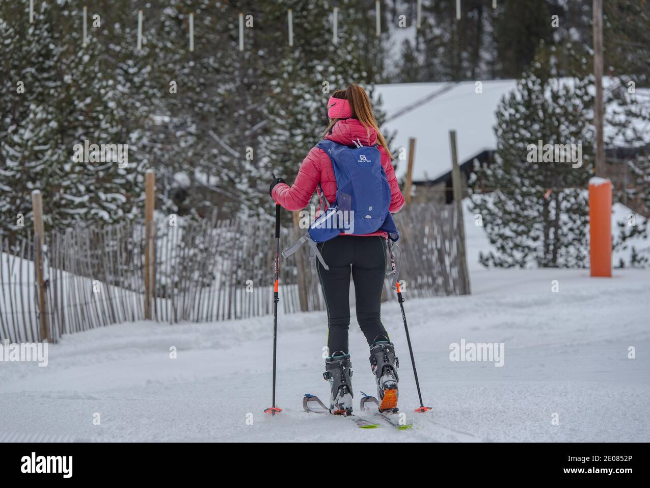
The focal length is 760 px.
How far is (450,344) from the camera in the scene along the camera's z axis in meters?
6.35

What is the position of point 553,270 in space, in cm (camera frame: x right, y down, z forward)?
(351, 40, 1168)

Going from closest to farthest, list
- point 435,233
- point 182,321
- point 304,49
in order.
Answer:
point 182,321 → point 435,233 → point 304,49

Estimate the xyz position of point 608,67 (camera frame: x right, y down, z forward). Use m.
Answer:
(5.25, -3.26, 14.10)

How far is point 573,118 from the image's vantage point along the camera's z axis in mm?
13905

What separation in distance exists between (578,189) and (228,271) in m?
8.27

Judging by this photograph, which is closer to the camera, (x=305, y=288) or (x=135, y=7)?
(x=305, y=288)

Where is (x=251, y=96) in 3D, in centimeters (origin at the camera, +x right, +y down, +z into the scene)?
(-182, -363, 1880)

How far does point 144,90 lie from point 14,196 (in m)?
8.10

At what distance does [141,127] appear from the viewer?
16680 mm

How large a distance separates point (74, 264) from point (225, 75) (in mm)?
12624

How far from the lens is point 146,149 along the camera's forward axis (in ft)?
68.0

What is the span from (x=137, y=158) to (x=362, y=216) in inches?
587

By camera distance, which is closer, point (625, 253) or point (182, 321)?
point (182, 321)

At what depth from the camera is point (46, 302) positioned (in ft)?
21.5

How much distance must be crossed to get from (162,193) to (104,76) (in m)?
7.10

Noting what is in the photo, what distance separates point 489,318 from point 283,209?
22.6 feet

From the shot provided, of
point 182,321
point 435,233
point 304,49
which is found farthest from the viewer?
point 304,49

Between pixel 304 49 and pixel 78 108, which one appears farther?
pixel 304 49

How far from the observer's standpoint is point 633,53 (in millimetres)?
13388

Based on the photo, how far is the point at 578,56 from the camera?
47.5ft

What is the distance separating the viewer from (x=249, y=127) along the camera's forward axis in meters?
19.1
